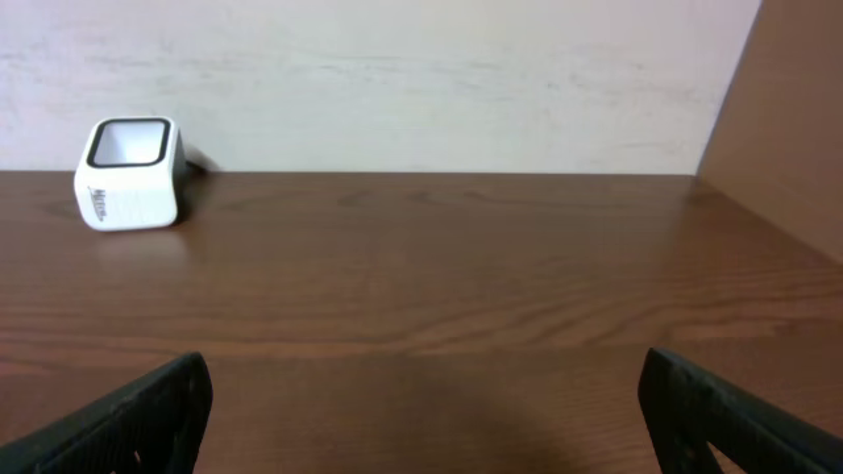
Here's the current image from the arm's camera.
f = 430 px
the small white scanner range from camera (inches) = 16.7
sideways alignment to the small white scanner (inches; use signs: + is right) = -11.3
